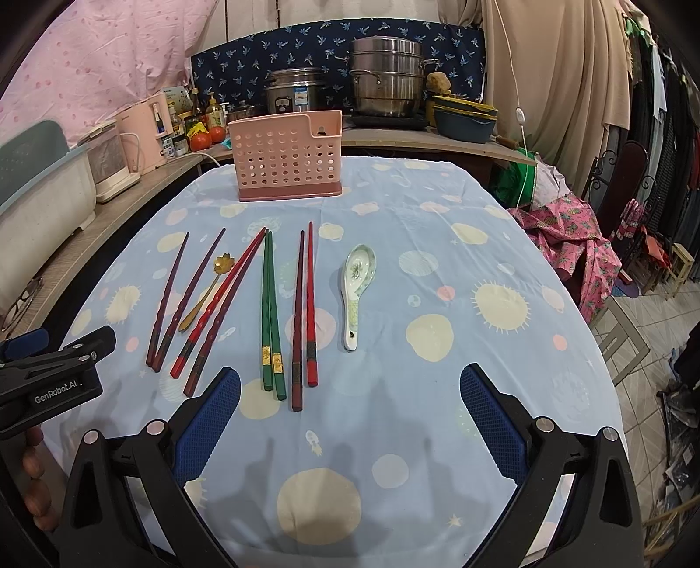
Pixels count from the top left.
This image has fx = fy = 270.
The spot at pixel x=343, y=97 lies at roughly 105.2 centimeters from the camera.
Out of the spot at pixel x=365, y=181 and the spot at pixel x=326, y=320, the one further from the camera is the spot at pixel x=365, y=181.
In this image, the depth of the spot at pixel x=509, y=220 is roughly 39.1 centimeters.
The direct distance between the spot at pixel x=343, y=97 and the spot at pixel x=152, y=245 works out to 115.3 centimeters.
The camera is separated from the spot at pixel x=186, y=208 by 41.0 centimeters.
